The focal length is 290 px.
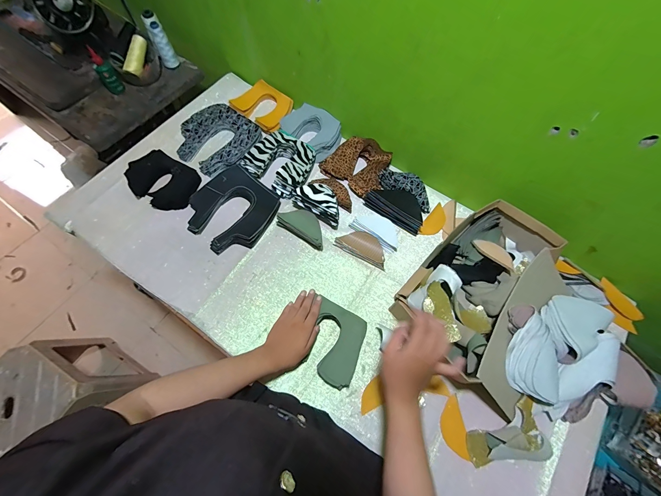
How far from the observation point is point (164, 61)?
843 millimetres

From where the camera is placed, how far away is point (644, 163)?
1.427ft

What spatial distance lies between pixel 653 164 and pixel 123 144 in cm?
113.7

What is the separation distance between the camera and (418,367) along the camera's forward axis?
0.405m

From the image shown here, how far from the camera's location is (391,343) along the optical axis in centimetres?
42.7

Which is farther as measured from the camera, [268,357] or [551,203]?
[551,203]

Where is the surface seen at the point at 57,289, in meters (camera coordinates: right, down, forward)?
(-1.252, 0.191, 1.315)

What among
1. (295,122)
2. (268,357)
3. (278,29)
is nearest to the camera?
(268,357)

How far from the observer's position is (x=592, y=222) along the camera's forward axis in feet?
1.818

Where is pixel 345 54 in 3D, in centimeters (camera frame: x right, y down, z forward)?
(3.2, -40.9, 60.7)

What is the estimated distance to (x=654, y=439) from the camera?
1.941 ft

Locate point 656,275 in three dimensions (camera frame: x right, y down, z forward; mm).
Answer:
(653, 55, 574)

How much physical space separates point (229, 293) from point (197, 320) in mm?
80

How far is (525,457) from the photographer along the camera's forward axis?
1.679 feet

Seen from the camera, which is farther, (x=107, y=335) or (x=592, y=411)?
(x=107, y=335)

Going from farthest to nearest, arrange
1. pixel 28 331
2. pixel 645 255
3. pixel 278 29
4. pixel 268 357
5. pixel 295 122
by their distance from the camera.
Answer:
pixel 28 331 → pixel 295 122 → pixel 278 29 → pixel 645 255 → pixel 268 357

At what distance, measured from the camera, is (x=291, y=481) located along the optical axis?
0.221 meters

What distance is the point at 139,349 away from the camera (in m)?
1.248

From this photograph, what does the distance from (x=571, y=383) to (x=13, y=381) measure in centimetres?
135.6

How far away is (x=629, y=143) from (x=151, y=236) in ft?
2.939

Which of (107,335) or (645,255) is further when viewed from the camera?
(107,335)

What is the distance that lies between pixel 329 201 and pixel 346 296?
21.2cm

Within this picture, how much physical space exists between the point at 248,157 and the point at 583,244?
77.2 cm
